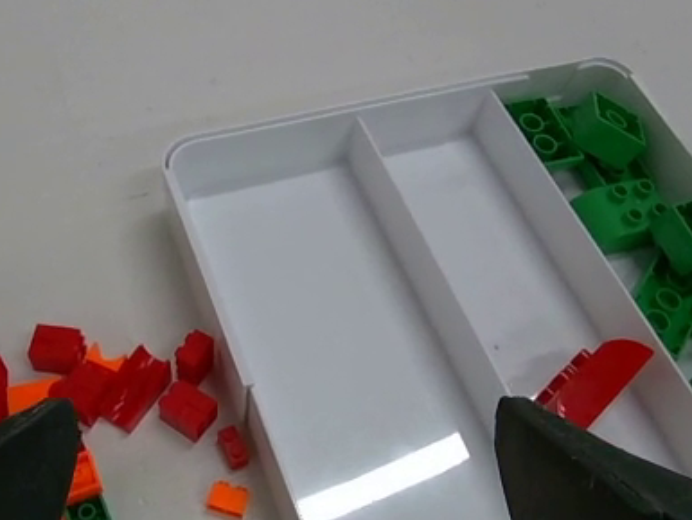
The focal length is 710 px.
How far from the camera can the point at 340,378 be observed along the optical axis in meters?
0.320

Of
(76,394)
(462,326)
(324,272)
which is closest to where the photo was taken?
(76,394)

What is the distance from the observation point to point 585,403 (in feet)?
0.967

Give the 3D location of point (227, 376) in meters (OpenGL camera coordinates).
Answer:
(-0.051, -0.051, -0.300)

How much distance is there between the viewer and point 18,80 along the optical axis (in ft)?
1.326

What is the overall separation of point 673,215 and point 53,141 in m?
0.324

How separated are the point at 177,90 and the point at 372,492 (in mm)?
259

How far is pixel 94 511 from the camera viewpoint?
10.56 inches

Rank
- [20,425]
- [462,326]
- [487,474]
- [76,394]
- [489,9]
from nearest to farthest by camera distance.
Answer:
[20,425] < [76,394] < [487,474] < [462,326] < [489,9]

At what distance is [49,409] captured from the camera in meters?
0.133

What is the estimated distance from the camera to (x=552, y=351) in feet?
1.134

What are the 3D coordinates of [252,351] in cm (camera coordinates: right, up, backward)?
(-4.3, -4.3, -32.1)

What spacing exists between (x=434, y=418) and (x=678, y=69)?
0.337 metres

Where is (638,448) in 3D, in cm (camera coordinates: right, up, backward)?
(13.5, -8.7, -32.2)

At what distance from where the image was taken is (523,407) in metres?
0.134

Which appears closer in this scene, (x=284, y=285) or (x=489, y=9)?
(x=284, y=285)

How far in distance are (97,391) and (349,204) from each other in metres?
0.164

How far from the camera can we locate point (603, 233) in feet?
1.228

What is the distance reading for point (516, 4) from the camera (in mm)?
524

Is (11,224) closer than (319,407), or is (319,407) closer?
(319,407)

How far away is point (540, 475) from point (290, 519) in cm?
16.7

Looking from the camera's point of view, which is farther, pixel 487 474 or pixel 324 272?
pixel 324 272

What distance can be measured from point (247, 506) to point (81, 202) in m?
0.180
